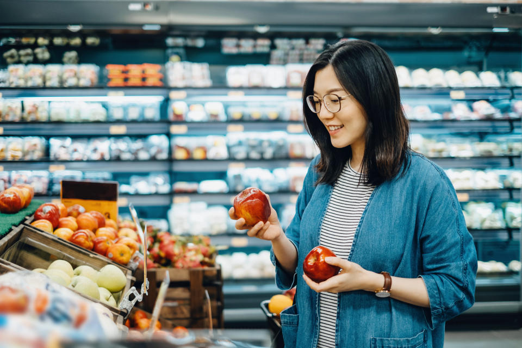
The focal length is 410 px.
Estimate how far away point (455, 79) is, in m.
4.13
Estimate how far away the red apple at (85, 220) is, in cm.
197.4
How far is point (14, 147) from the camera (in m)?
3.84
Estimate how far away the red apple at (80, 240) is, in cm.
173.6
